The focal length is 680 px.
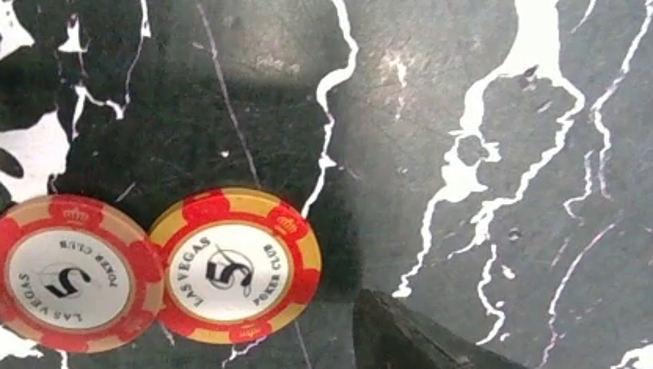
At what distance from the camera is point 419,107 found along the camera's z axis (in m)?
0.139

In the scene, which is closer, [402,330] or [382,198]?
[402,330]

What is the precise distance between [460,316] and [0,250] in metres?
0.107

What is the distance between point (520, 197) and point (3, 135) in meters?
0.108

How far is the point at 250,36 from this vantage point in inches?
4.91

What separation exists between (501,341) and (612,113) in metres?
0.061

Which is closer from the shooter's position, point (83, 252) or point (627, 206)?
point (83, 252)

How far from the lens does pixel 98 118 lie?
126mm

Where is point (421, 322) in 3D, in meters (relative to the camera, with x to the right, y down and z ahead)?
(0.016, 0.024, 0.123)

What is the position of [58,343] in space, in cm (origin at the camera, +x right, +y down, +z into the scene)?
(-6.0, 3.6, 14.4)

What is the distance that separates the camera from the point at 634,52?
0.144 metres

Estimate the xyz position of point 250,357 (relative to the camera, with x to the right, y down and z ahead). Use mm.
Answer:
(-19, 42, 163)

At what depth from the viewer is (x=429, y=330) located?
0.119 metres

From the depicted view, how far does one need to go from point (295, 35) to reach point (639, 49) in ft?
0.217

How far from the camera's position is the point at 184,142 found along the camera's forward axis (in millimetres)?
132

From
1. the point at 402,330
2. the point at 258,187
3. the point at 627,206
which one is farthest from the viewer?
the point at 627,206

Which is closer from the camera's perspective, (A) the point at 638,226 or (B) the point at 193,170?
(B) the point at 193,170

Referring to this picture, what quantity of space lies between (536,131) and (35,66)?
9.9 cm

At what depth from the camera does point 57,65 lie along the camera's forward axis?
11.9 cm

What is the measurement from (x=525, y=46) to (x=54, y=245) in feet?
0.326

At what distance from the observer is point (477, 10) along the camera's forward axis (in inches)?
5.20

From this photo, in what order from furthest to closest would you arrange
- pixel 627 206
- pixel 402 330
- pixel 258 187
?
pixel 627 206 > pixel 258 187 > pixel 402 330

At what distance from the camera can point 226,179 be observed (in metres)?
0.138
